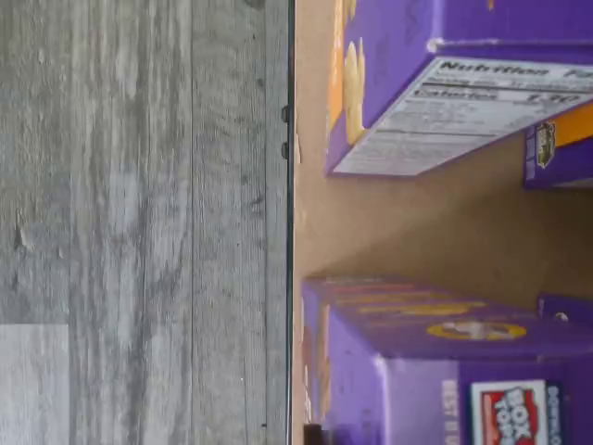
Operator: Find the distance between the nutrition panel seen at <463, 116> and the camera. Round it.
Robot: 14 cm
